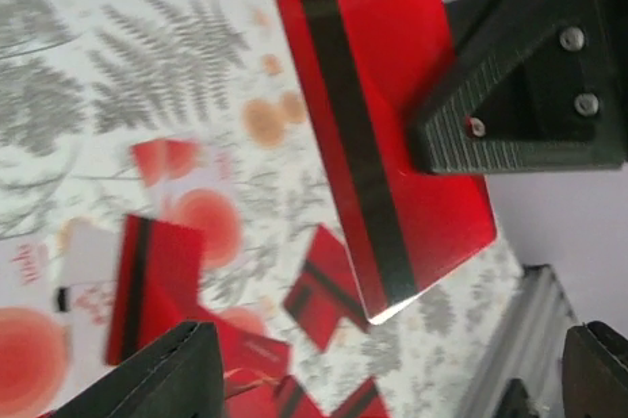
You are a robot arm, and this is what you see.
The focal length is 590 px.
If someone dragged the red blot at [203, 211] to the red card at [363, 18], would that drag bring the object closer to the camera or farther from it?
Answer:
closer
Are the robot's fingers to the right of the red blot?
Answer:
Yes
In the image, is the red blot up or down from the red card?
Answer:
down
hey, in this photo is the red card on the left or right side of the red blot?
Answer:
right
